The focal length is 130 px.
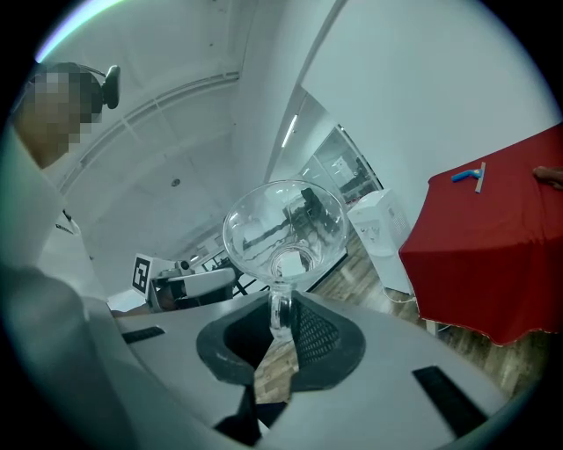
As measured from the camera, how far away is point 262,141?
2036mm

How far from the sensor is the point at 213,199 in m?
4.514

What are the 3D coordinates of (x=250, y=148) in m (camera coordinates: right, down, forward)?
(-0.712, -1.634, 2.551)

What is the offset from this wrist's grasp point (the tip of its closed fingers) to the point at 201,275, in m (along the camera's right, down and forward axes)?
(-0.103, 0.014, 0.050)

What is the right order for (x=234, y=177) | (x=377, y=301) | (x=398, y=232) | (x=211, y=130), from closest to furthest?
(x=398, y=232) < (x=377, y=301) < (x=211, y=130) < (x=234, y=177)

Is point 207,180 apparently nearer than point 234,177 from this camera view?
Yes

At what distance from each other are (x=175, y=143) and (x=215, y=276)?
3.236 m

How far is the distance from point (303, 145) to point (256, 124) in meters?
2.348

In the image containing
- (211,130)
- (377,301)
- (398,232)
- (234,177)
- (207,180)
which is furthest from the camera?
(234,177)

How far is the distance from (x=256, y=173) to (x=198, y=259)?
4.774 meters

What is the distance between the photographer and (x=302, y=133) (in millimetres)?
3530

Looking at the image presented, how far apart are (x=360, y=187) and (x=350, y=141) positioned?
123.1 centimetres

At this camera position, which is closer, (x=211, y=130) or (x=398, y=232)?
(x=398, y=232)

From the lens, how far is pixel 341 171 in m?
3.424

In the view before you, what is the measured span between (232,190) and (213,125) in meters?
2.791

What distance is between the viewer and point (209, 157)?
9.730 feet

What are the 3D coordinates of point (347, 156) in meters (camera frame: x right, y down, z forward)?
(1.633, -1.808, 3.021)

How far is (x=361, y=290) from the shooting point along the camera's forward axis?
1.214 metres

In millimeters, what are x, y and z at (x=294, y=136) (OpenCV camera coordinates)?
(321, -2752, 3645)

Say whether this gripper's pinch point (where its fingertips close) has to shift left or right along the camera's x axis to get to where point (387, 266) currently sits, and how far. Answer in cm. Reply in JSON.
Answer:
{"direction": "right", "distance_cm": 83.4}

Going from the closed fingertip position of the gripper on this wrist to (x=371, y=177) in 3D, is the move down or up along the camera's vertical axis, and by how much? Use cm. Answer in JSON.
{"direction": "up", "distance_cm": 123.6}

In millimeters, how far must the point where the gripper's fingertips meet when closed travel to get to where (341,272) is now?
1938

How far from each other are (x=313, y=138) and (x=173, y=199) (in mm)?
4394

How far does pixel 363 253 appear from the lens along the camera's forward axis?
1.805m

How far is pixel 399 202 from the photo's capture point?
779 mm

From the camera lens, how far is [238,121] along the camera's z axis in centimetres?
222.8

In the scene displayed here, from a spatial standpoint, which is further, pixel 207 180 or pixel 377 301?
pixel 207 180
